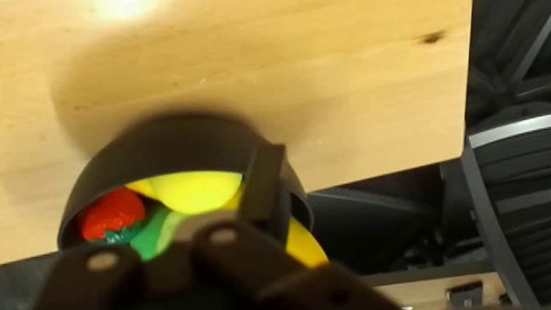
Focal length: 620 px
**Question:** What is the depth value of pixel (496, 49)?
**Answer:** 162.8 centimetres

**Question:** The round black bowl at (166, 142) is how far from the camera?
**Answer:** 44.2 centimetres

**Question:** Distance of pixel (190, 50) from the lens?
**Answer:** 41.3 centimetres

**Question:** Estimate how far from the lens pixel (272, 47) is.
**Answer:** 41.9 centimetres

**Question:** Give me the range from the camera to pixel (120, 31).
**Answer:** 39.5 centimetres

